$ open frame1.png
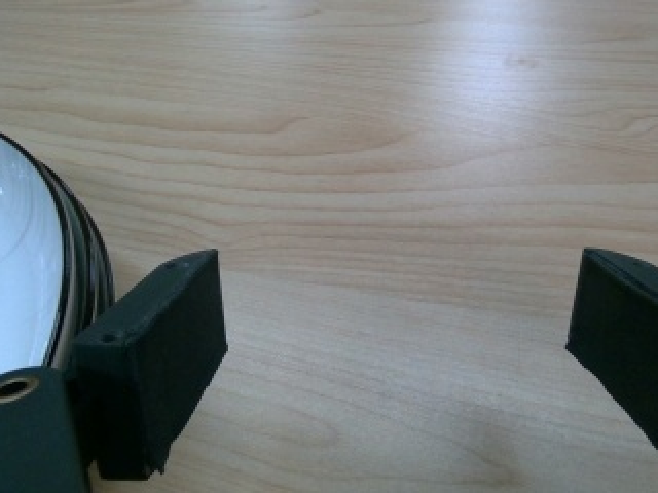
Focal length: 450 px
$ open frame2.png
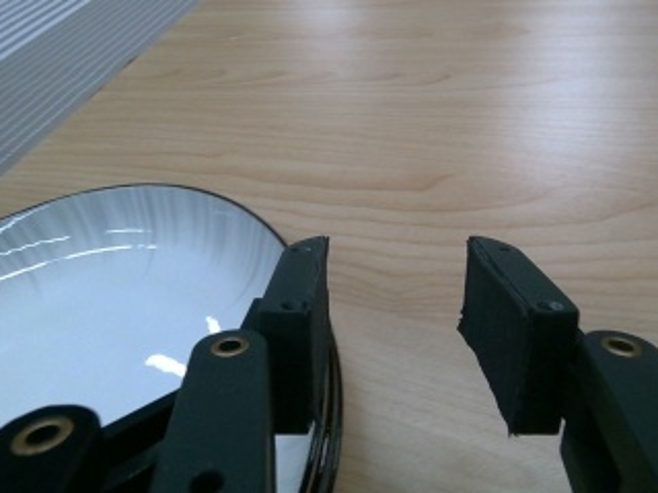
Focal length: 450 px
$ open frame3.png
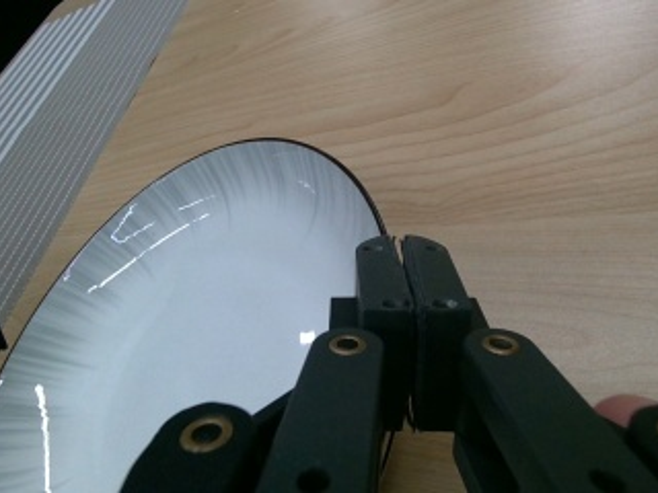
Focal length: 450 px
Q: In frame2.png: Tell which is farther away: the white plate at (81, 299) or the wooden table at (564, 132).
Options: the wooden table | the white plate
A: the wooden table
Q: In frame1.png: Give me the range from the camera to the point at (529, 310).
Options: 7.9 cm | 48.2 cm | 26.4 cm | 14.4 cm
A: 14.4 cm
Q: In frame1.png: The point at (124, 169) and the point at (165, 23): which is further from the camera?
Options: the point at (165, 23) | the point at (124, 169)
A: the point at (165, 23)
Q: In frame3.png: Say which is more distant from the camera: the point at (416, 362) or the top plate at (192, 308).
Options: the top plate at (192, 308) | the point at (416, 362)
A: the top plate at (192, 308)
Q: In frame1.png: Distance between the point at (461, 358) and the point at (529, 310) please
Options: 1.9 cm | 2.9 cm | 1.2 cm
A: 2.9 cm
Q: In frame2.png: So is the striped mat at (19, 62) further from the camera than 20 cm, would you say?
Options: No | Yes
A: Yes
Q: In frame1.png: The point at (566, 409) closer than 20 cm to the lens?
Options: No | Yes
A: Yes
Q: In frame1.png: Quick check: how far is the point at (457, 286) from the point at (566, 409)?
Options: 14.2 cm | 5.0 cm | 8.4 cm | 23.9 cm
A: 5.0 cm
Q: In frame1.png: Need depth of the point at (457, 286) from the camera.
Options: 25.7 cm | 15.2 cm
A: 15.2 cm
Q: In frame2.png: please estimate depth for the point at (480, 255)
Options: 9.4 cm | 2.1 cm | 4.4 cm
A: 9.4 cm
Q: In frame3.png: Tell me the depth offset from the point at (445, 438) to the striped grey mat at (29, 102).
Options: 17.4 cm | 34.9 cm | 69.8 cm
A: 34.9 cm
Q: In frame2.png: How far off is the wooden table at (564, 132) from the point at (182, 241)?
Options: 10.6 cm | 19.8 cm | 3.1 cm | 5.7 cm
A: 19.8 cm
